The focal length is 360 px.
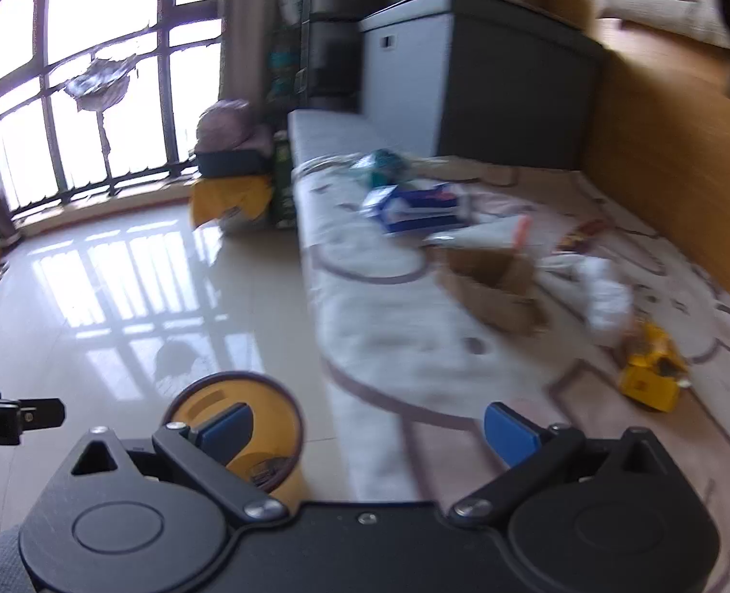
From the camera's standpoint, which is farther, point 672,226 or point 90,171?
point 90,171

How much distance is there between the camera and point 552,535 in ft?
0.139

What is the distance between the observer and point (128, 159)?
165.5 centimetres

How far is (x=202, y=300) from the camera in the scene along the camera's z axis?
1.158 metres

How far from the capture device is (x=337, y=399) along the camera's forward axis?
0.782 feet

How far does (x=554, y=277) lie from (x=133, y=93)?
2.144m

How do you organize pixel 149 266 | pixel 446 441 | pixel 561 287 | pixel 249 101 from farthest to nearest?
pixel 249 101 > pixel 149 266 > pixel 561 287 > pixel 446 441

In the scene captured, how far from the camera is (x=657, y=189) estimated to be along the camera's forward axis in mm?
471

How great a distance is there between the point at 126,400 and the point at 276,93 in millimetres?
1401

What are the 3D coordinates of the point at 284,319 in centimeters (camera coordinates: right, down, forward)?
(-25.1, 7.0, 109.8)

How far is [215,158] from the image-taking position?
49.61 inches

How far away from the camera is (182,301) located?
114.6 centimetres

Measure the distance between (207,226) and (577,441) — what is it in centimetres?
174.0

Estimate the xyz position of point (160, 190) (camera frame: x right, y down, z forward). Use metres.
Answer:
(-1.168, -0.620, 1.755)

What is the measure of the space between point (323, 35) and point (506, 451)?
1.331 m

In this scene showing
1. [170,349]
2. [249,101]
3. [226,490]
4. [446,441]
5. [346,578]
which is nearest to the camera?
[346,578]

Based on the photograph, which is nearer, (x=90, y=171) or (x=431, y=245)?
(x=431, y=245)

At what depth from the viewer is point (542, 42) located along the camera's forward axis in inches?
18.63

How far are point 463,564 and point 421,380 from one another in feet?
0.672

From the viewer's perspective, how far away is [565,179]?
641mm

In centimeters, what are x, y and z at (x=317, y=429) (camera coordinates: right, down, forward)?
(-11.4, 31.0, 79.8)

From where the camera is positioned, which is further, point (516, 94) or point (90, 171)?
point (90, 171)

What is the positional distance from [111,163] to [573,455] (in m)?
2.356
